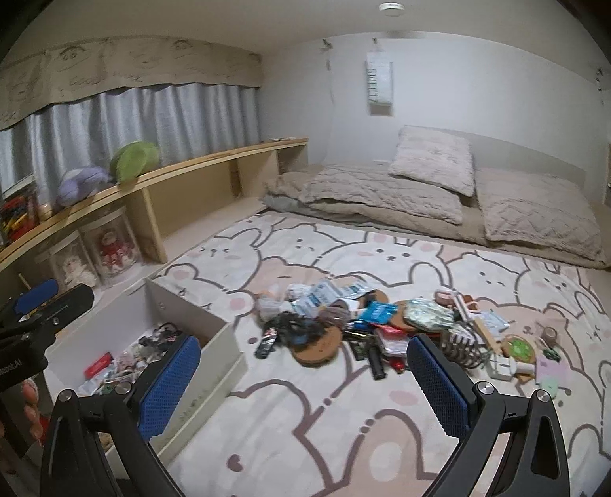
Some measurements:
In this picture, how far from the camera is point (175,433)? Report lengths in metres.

Approximately 0.228 metres.

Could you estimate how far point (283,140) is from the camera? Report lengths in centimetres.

Approximately 117.9 centimetres.

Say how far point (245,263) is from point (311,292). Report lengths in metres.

Approximately 0.261 metres.

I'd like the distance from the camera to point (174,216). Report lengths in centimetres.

Approximately 94.4 centimetres.

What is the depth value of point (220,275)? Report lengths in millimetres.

Approximately 661 millimetres.

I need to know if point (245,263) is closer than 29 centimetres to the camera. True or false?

False.

